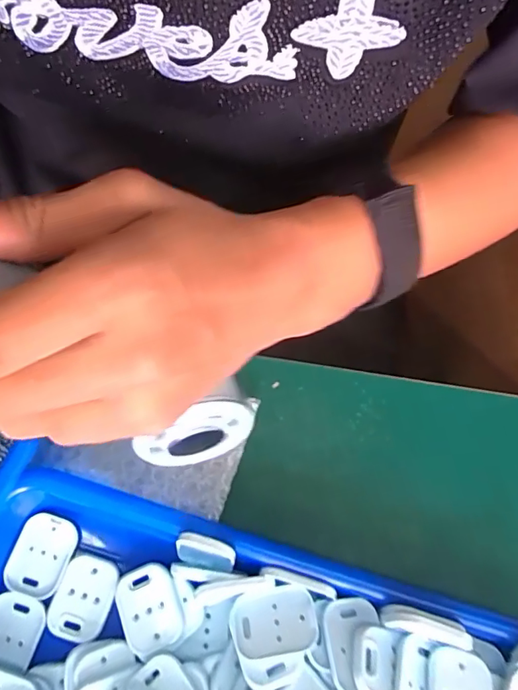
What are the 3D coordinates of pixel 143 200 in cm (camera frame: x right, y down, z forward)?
(-4.0, -5.0, 16.7)

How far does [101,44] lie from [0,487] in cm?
21.2

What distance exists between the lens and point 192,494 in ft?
0.91

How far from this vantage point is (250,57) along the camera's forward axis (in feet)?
0.63

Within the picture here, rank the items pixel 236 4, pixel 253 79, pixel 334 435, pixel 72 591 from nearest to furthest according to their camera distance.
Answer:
pixel 236 4 → pixel 253 79 → pixel 72 591 → pixel 334 435

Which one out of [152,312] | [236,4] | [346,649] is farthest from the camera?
[346,649]

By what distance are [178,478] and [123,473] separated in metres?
0.03

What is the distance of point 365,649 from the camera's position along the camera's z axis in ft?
0.74

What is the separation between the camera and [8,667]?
0.24 metres

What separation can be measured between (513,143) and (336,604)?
0.24 m

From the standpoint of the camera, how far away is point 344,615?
0.790ft

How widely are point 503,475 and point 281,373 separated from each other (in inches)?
6.37

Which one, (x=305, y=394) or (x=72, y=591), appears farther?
(x=305, y=394)

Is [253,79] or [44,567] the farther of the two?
[44,567]

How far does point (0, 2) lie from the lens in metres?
0.18

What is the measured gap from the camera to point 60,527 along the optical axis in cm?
26.5

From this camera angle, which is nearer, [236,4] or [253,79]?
[236,4]

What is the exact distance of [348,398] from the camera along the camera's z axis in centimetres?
30.9

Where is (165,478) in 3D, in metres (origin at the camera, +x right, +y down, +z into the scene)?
(-0.054, 0.077, 0.280)

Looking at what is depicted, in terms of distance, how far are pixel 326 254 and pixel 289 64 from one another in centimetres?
8.0

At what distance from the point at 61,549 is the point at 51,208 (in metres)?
0.19

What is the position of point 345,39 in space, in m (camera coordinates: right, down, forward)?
(0.033, -0.117, 0.186)

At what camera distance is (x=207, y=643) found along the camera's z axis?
0.821ft
